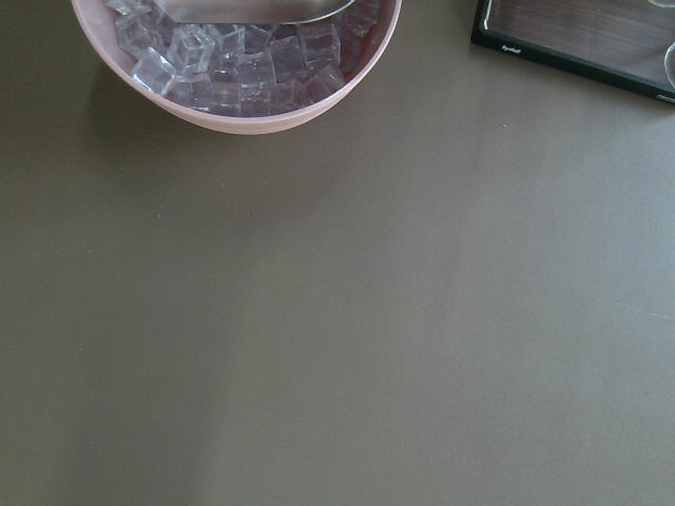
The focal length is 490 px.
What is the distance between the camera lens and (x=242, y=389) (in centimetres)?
35.2

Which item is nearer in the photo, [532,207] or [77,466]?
[77,466]

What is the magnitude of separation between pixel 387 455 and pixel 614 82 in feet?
1.18

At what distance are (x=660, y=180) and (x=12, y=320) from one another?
519 millimetres

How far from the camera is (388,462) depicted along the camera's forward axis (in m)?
0.36

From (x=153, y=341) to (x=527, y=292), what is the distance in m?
0.29

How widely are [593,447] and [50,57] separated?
1.676ft

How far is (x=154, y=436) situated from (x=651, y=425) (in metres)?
0.38

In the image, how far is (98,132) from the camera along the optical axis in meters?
0.36

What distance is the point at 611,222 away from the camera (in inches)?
15.90

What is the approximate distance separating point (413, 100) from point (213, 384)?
269 mm

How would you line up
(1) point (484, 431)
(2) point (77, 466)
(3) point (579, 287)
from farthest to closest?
(3) point (579, 287), (1) point (484, 431), (2) point (77, 466)

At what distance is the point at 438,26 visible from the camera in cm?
40.6

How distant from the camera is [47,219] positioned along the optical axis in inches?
13.77

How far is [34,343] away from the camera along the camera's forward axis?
339 mm

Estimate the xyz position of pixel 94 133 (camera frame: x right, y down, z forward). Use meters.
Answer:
(-0.181, -0.088, 0.361)

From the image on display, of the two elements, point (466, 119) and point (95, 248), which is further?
point (466, 119)

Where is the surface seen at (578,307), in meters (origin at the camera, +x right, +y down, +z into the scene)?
(0.192, 0.045, 0.391)

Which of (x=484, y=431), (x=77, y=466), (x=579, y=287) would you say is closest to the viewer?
(x=77, y=466)

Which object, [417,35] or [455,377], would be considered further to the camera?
[417,35]

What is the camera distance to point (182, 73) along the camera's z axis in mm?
316

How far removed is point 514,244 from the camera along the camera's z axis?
0.39m

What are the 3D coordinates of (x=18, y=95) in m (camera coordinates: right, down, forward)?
(-0.236, -0.115, 0.358)
